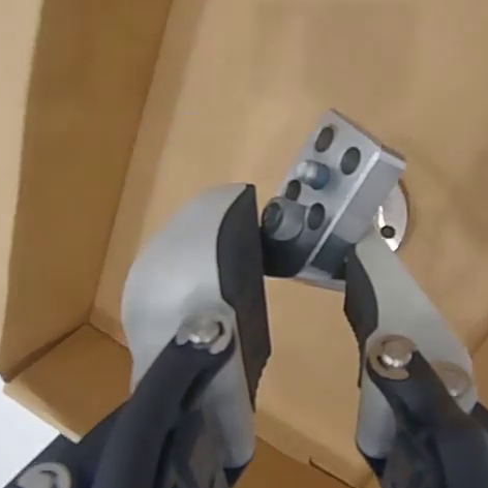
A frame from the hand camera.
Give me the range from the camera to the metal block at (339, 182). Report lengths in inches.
5 inches

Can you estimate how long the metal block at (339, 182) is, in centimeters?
4 centimeters

